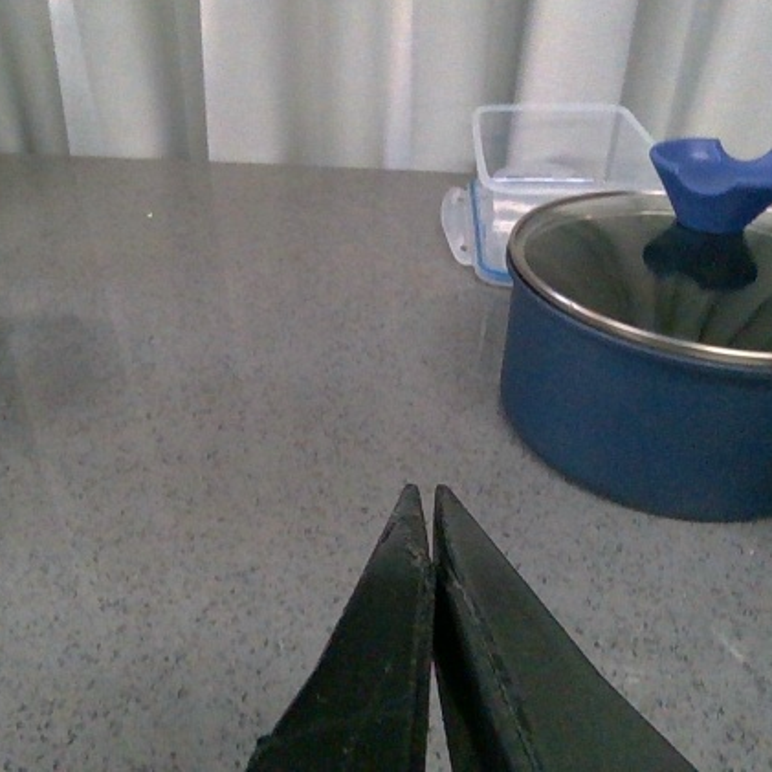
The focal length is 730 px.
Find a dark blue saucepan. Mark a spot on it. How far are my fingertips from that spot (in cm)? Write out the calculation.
Where the fingertips would meet: pixel (404, 504), depth ~ 10.0 cm
Dark blue saucepan: pixel (633, 387), depth ~ 29.2 cm
Ahead = object depth - fingertip depth = 29.2 - 10.0 = 19.2 cm
Right of the fingertips ~ 10.7 cm
Down from the fingertips ~ -0.4 cm
Total distance = sqrt(ahead**2 + right**2 + down**2) = sqrt(19.2**2 + 10.7**2 + (-0.4)**2) = 22.0 cm
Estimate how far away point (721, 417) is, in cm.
28.3
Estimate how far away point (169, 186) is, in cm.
69.7
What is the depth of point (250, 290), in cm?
50.8
